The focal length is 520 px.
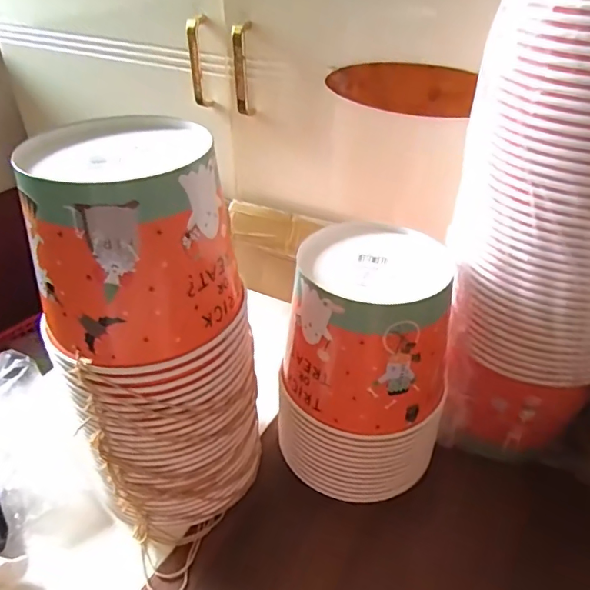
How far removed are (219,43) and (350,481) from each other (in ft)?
1.723

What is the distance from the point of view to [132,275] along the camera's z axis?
1.095 feet

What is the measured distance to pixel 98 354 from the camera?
359mm

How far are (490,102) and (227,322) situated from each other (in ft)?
0.848

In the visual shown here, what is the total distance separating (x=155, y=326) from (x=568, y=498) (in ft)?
1.265

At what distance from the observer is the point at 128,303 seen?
34.2cm

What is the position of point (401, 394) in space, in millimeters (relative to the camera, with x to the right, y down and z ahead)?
(90, 83, 434)

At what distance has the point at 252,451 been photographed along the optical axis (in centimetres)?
50.4

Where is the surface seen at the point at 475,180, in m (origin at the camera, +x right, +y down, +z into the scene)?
(0.146, -0.093, 0.422)

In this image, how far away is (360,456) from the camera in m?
0.481

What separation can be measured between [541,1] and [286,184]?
67.9cm

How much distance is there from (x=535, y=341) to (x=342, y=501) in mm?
231

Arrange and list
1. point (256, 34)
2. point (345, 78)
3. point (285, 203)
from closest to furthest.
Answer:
point (345, 78) < point (256, 34) < point (285, 203)

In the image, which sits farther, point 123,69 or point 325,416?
point 123,69

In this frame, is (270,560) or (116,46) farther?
(116,46)

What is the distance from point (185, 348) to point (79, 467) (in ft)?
0.722

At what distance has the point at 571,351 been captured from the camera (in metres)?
0.424

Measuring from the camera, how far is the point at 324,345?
0.424 m

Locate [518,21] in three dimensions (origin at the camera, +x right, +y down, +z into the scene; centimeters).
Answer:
(15.0, -18.4, 35.1)

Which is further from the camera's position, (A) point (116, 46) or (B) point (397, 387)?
(A) point (116, 46)

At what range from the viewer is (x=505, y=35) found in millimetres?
363

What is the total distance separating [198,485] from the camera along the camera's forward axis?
453mm

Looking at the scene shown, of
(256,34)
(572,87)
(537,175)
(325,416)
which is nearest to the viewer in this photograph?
(572,87)
